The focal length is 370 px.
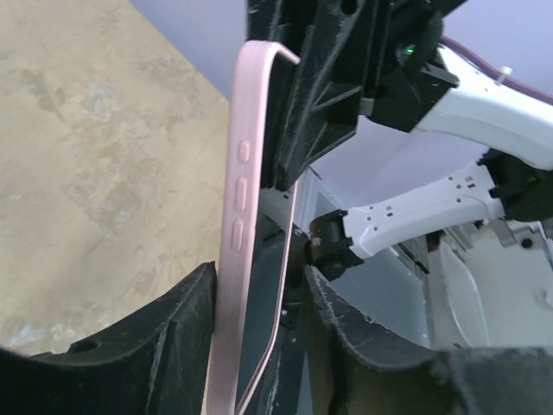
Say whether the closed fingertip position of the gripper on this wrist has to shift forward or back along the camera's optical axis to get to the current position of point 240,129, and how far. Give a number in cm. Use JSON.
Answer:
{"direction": "back", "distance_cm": 2.3}

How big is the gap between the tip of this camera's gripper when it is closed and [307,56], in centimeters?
8.8

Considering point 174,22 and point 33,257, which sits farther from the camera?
point 174,22

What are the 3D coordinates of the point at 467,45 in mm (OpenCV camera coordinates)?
(323, -274, 623)

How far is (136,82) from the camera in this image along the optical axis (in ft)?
1.863

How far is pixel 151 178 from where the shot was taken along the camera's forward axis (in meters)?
0.513

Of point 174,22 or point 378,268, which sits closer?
point 174,22

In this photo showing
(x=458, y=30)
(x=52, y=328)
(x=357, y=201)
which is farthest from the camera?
(x=357, y=201)

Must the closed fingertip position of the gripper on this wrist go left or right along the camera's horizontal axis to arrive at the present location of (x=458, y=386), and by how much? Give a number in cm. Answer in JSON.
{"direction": "right", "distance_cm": 2.3}

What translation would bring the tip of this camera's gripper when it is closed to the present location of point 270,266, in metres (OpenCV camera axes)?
(-0.004, 0.070, 0.450)

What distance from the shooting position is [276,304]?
572mm

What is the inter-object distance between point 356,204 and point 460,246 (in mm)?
798

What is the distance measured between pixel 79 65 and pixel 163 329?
53.1 cm

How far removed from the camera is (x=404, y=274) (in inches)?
39.37

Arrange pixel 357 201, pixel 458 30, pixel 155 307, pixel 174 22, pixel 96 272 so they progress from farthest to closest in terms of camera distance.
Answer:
1. pixel 357 201
2. pixel 174 22
3. pixel 458 30
4. pixel 96 272
5. pixel 155 307

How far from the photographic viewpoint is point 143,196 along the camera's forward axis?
49.0cm

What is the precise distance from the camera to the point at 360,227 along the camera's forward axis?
0.519 metres

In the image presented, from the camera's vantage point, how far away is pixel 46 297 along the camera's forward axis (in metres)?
0.355

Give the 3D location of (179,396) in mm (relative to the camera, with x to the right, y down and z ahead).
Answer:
(-23, 44, 86)

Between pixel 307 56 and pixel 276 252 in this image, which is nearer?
pixel 307 56

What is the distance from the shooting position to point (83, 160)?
44.6cm

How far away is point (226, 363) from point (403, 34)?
240mm

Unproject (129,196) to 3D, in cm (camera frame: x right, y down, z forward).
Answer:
(-18.8, -1.4, 47.3)

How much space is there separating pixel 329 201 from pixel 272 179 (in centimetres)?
72.4

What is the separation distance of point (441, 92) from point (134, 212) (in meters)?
0.370

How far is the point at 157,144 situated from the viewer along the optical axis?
0.546 metres

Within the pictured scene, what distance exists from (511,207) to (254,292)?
0.355m
